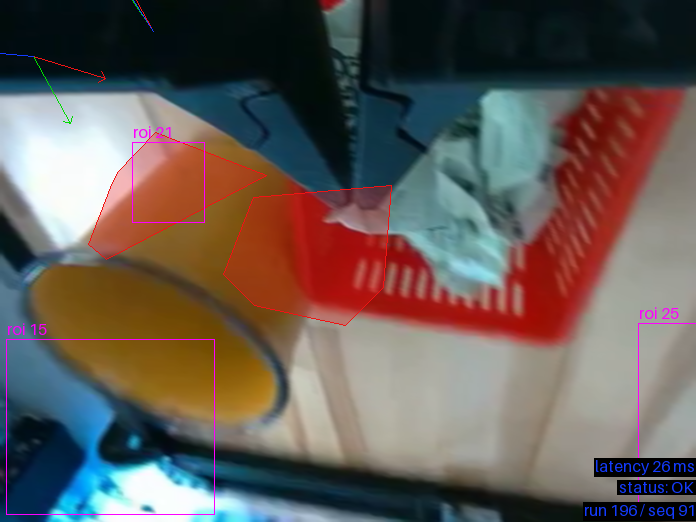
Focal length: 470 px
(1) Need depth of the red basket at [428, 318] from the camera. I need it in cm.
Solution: 19.2cm.
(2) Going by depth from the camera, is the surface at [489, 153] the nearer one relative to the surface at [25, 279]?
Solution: yes
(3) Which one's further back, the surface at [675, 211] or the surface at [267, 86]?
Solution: The surface at [675, 211] lies farther out.
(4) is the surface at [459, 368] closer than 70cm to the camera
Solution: yes
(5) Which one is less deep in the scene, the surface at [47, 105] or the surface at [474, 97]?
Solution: That's the surface at [474, 97].
